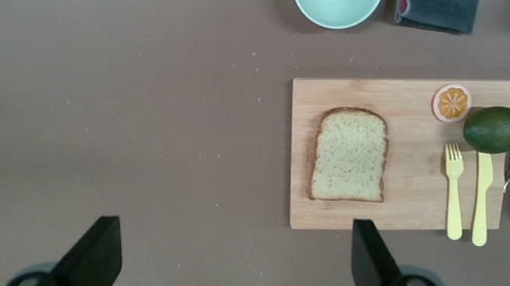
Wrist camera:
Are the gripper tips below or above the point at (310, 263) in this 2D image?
In the 2D image, the gripper tips are above the point at (310, 263).

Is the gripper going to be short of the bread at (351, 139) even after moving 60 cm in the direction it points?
no

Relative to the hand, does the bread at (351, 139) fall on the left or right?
For the bread at (351, 139), it's right.

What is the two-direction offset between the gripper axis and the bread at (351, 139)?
You'd move 13.8 cm right and 6.8 cm down.

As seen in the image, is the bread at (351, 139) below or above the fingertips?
The bread at (351, 139) appears above the fingertips in the image.

